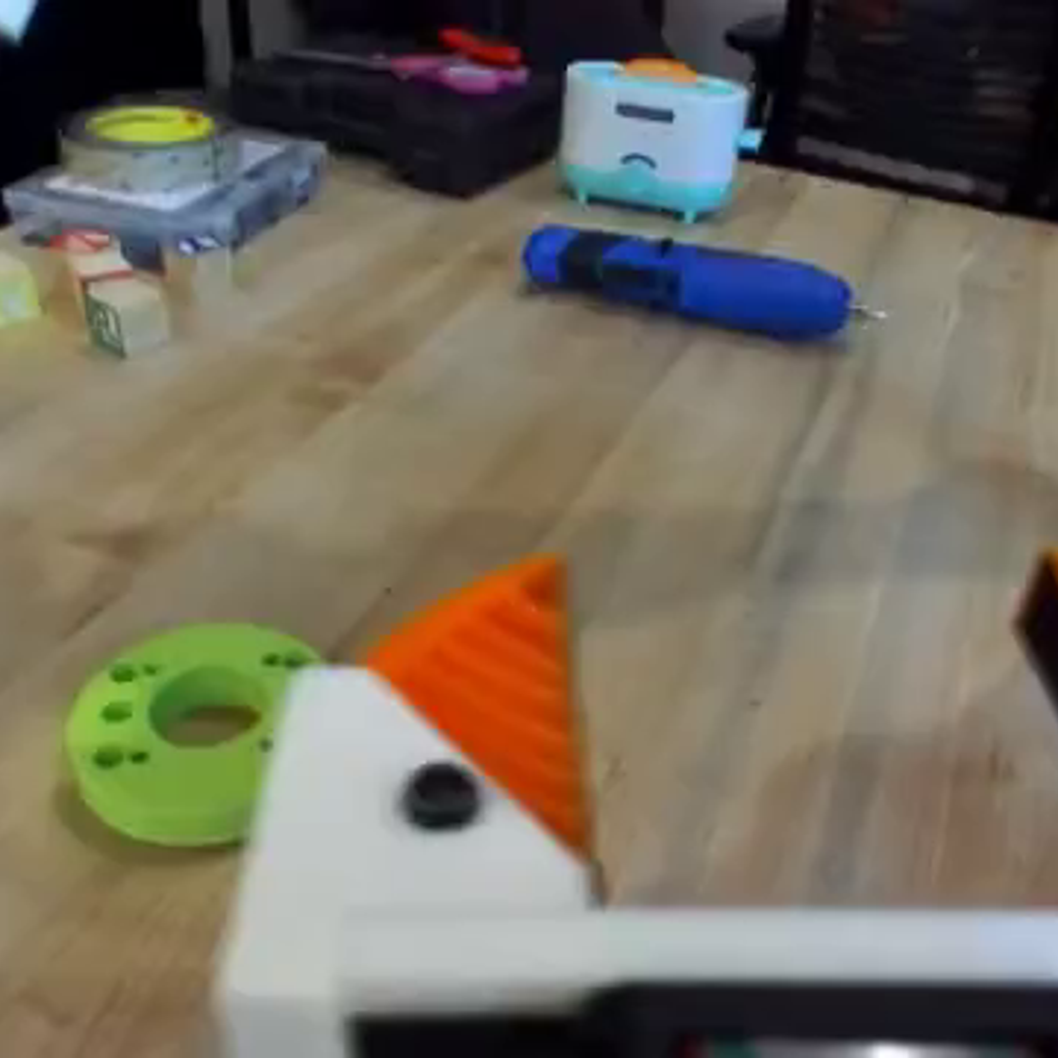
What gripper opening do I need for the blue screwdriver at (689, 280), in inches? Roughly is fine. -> 2in
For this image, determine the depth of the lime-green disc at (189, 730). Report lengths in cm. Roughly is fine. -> 37cm
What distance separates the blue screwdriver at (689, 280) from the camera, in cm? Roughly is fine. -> 65cm
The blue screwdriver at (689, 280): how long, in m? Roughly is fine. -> 0.21m
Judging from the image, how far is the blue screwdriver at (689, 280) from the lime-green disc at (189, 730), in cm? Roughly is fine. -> 41cm
